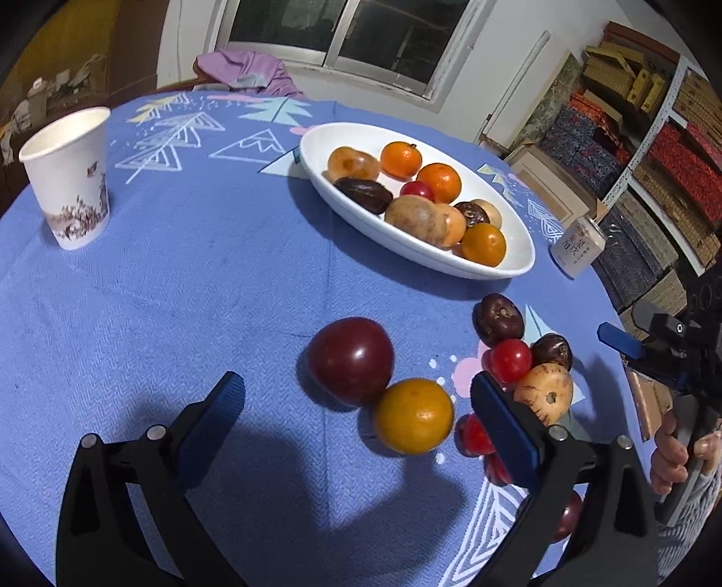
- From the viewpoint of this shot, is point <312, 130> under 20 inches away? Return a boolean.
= True
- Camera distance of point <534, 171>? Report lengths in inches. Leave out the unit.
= 44.2
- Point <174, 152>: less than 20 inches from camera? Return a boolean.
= True
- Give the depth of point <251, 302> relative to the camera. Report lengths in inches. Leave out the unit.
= 5.8
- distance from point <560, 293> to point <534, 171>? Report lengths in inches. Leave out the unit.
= 49.3
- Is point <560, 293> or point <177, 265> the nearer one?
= point <177, 265>
